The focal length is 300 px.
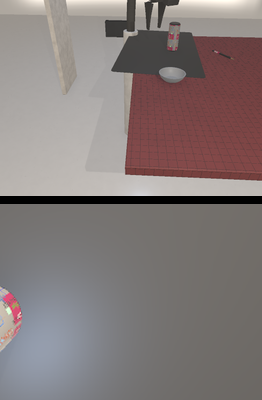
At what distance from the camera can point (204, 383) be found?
0.883ft

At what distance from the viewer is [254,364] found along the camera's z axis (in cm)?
26.4

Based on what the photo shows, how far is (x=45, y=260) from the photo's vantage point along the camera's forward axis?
0.24 m

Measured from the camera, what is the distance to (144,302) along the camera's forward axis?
0.809ft

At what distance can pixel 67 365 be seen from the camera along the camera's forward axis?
10.39 inches

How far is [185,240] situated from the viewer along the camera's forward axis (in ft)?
0.76

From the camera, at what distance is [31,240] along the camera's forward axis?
0.23 m

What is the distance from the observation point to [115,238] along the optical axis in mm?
232
